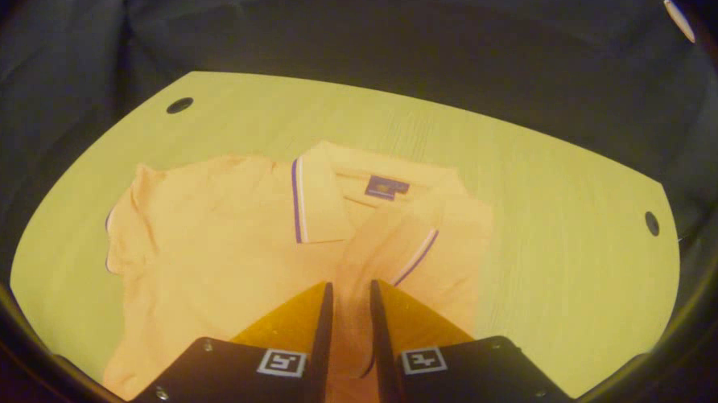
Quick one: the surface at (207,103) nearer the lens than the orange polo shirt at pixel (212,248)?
No.

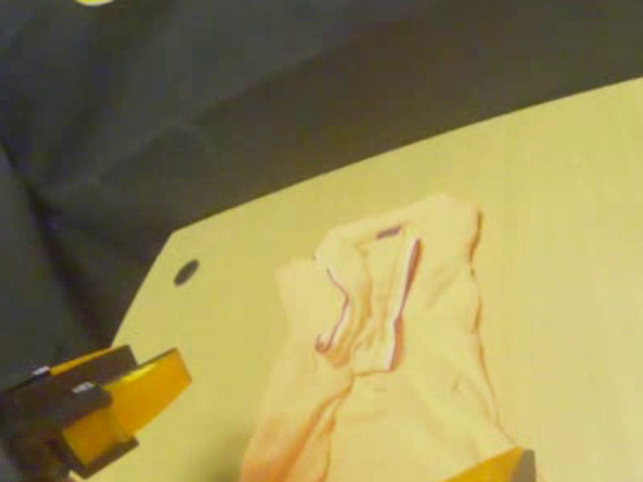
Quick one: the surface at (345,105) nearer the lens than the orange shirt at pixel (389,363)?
No.

